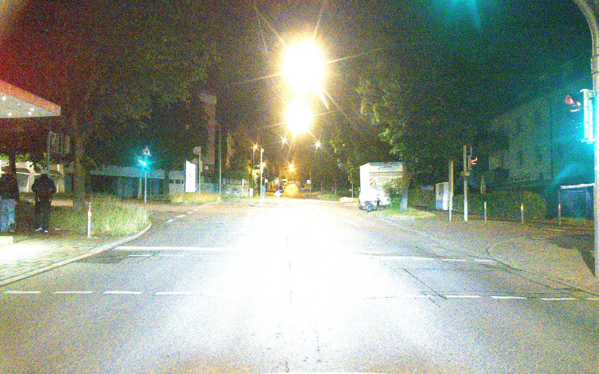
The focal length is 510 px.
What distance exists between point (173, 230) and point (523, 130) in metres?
33.6

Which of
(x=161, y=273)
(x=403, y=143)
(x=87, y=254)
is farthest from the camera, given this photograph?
(x=403, y=143)

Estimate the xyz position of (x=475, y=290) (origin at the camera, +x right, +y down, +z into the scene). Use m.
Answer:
(2.66, 1.50, 7.71)

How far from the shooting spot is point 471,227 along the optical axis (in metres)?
19.6

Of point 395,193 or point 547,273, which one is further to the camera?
point 395,193

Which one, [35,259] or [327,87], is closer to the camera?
[35,259]

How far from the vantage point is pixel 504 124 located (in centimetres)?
4518

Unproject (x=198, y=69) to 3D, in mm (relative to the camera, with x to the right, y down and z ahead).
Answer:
(-3904, -4350, 19824)

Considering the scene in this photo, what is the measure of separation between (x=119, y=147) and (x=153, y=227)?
27.2m

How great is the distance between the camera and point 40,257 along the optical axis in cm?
1034

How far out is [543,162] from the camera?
37.8 meters

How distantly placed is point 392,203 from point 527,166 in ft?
56.5

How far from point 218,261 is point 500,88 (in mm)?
22360

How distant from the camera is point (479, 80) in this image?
87.0 ft

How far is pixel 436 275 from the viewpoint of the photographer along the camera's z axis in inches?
362

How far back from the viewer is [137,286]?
25.3 ft

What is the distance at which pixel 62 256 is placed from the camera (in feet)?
34.8

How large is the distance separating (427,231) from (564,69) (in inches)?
984

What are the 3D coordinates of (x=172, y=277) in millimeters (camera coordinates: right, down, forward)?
(-2170, 1461, 8708)

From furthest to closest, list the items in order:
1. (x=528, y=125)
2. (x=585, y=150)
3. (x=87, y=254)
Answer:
(x=528, y=125), (x=585, y=150), (x=87, y=254)

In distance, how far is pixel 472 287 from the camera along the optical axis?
804 centimetres

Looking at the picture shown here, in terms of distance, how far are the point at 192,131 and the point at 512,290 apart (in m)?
44.3

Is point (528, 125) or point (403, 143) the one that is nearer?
point (403, 143)
